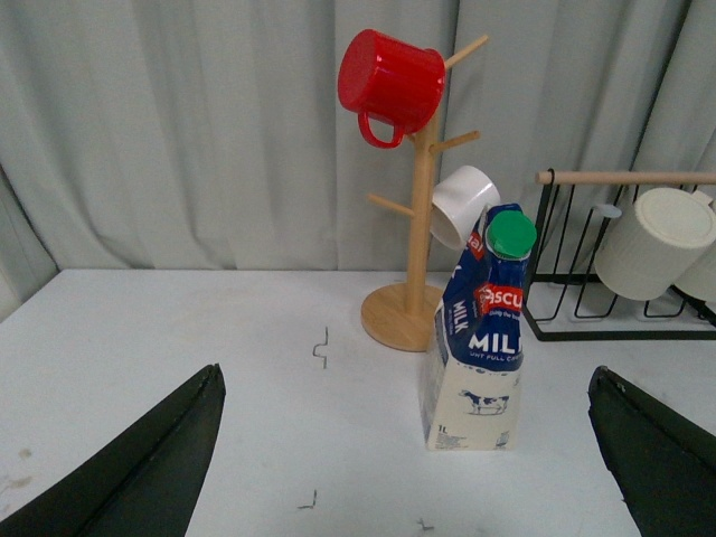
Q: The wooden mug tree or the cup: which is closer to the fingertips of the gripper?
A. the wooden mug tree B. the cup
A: B
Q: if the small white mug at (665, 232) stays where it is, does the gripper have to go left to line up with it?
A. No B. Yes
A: A
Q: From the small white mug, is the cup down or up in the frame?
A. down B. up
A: B
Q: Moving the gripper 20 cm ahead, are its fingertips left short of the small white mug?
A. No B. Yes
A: B
